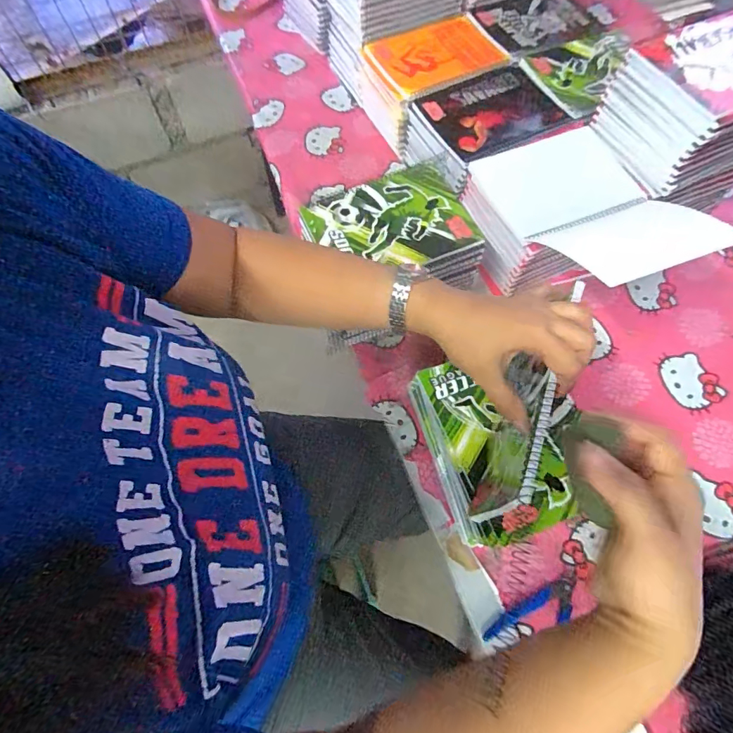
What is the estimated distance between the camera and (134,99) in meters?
1.24

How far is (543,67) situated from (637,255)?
42.5 cm

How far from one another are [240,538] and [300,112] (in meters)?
0.82

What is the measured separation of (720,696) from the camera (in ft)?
1.42

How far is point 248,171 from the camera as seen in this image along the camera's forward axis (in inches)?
56.08

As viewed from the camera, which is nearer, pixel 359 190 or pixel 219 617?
pixel 219 617

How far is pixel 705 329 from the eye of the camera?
638 millimetres

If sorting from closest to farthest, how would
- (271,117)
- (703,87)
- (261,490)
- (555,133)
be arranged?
(261,490) → (703,87) → (555,133) → (271,117)

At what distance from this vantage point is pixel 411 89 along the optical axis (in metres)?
0.69

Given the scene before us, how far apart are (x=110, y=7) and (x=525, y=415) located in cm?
138.6

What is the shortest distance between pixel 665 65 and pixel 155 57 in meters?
1.22

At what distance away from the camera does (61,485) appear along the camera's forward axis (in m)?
0.25

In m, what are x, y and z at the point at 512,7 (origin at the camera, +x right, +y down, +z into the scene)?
(0.259, -0.637, 0.783)

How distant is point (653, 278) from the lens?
66.8 centimetres

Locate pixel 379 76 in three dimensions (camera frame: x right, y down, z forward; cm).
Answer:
(2.1, -47.8, 72.8)

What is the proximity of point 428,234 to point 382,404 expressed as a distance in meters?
0.23

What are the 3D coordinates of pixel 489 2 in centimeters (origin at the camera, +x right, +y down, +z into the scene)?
(22.4, -66.1, 80.2)

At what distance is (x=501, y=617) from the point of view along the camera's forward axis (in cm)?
48.0

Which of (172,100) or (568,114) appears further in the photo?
(172,100)

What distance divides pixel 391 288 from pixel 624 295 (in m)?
0.47

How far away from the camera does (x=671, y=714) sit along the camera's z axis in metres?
0.44

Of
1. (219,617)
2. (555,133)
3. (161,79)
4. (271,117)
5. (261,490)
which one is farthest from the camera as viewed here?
(161,79)

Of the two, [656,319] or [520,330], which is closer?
[520,330]
